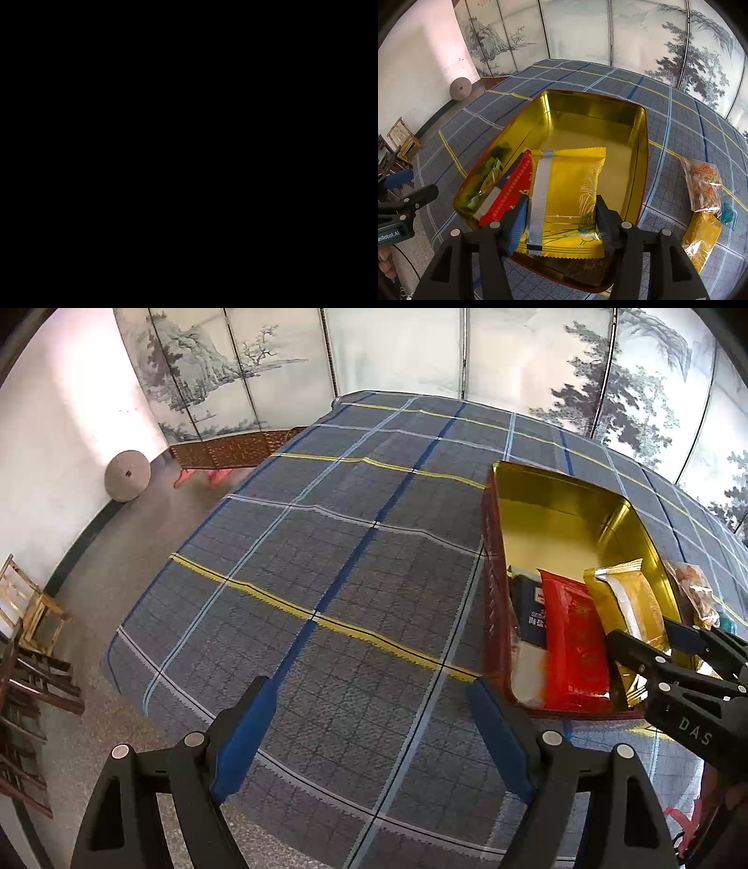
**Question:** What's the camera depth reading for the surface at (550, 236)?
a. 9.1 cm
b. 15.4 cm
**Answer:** a

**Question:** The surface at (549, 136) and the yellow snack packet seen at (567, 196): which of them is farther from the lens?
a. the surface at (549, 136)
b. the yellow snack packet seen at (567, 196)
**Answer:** a

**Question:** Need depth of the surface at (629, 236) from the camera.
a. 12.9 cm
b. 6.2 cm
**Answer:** b

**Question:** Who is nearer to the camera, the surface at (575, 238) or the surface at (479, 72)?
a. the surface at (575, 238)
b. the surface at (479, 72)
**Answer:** a

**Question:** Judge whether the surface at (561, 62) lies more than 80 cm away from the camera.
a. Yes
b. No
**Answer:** b

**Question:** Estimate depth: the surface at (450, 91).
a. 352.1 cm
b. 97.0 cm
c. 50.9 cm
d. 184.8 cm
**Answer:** d

